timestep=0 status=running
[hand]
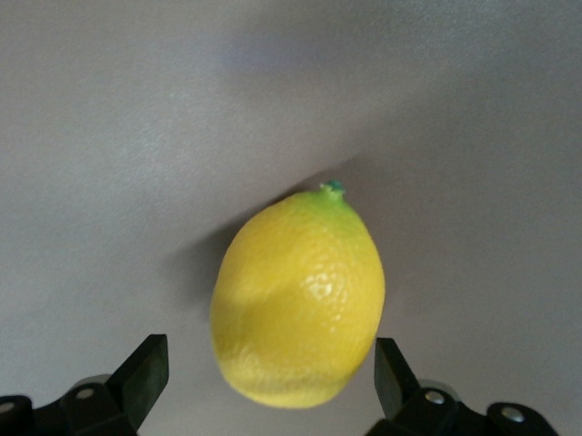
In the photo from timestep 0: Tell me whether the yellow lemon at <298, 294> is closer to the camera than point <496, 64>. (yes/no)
Yes.
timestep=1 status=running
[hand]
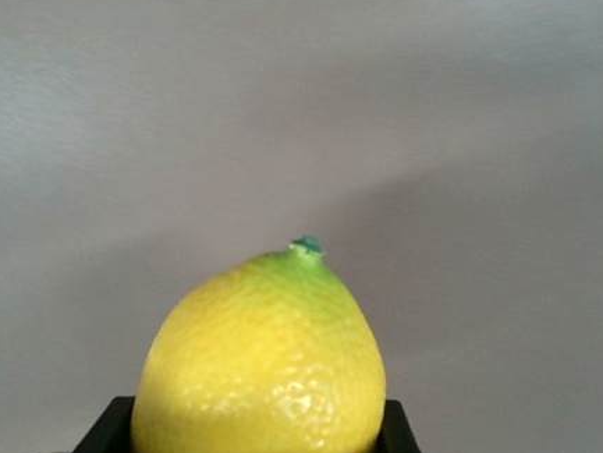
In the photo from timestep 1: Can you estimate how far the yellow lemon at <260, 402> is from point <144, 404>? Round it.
Around 3 cm.
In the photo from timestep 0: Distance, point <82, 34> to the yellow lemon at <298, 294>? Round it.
Around 14 cm.
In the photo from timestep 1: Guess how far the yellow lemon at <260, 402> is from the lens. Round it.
Around 12 cm.
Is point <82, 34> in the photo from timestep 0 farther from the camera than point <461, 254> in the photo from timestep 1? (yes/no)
No.
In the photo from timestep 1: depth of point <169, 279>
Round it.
Around 25 cm.
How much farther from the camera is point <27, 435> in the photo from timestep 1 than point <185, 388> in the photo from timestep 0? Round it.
6 cm.
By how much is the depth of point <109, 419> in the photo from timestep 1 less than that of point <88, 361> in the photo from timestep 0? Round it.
6 cm.
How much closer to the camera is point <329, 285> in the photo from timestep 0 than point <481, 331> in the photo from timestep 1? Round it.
14 cm.
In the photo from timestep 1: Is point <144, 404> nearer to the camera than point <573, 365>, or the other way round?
Point <144, 404>.
